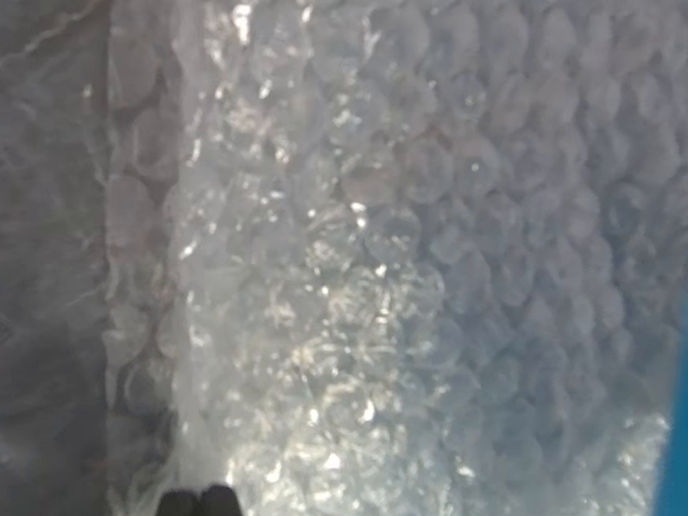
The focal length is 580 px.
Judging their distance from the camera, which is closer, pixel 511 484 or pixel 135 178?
pixel 135 178

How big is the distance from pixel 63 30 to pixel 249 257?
4.3cm

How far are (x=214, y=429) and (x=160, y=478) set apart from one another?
12 mm

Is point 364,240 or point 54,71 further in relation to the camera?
point 364,240

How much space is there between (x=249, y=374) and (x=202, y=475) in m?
0.02

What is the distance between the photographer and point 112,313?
85mm

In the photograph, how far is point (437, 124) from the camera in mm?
95

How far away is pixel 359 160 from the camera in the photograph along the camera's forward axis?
3.65 inches

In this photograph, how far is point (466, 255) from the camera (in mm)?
107

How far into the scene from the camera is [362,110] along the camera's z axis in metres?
0.09

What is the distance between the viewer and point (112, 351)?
8.7 cm

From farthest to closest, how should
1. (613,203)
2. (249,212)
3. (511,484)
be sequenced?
(511,484) > (613,203) > (249,212)

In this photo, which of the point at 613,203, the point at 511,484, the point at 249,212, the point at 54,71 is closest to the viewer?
the point at 54,71

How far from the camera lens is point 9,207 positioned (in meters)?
0.07

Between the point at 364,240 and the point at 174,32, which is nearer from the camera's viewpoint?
the point at 174,32

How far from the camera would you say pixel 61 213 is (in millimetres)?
76

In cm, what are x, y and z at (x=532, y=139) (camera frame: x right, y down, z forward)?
(2.8, -1.8, 10.2)

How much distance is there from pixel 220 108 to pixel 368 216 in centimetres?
3.0

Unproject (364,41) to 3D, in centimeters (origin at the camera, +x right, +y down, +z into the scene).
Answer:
(0.3, -2.9, 8.4)

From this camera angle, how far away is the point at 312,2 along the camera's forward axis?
0.260 feet

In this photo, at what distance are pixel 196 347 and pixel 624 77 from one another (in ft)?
0.26

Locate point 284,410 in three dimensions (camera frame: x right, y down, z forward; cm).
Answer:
(-1.1, 2.5, 10.5)

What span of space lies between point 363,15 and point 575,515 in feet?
0.36
